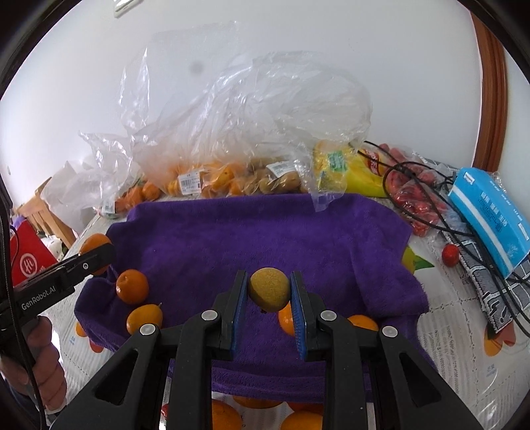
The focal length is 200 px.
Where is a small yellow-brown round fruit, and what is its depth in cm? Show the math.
Position in the image: (269, 287)
Edge pixels: (269, 267), (269, 312)
Span in the image = 312 - 267 = 45 px
True span: about 2.5 cm
Depth = focal length * true span / span in the image = 200 * 2.5 / 45 = 11.1 cm
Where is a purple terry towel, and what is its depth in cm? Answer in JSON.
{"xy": [190, 248], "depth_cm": 24.4}
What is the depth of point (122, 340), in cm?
12.1
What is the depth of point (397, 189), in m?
0.23
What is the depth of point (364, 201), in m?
0.22
